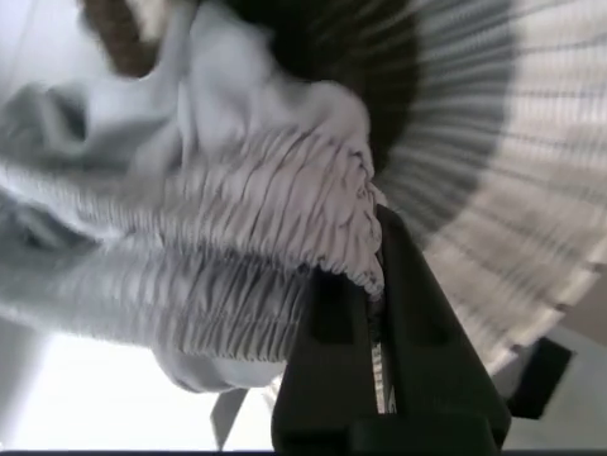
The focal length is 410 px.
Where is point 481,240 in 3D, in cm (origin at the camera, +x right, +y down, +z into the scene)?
(15.9, 1.1, 35.1)

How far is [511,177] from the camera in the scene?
1.156 ft

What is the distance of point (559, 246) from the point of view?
11.43 inches

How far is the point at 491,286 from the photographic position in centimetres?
31.5

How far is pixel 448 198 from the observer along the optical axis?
0.408 meters

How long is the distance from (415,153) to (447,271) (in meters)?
0.171

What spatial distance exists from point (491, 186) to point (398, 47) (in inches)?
9.34

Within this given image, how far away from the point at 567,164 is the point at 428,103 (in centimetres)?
19.9

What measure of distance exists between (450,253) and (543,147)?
0.119 meters

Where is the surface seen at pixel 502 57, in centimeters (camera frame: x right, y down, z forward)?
(18.8, -16.1, 37.0)

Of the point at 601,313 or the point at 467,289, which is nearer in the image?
the point at 467,289

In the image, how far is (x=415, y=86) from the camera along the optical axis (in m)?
0.494

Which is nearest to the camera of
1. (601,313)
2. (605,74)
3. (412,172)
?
(605,74)

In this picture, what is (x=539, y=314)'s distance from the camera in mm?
275

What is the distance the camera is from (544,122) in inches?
12.99

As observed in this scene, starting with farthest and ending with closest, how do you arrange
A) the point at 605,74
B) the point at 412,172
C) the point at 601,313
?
the point at 601,313, the point at 412,172, the point at 605,74

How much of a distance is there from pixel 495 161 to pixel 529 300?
146 millimetres

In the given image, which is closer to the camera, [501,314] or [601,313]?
[501,314]

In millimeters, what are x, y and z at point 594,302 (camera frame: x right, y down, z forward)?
(577, 147, 759)

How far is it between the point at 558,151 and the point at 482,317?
0.490 ft

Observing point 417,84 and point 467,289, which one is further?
point 417,84

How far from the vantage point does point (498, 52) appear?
37.3 cm

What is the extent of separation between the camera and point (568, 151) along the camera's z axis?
30.7 centimetres
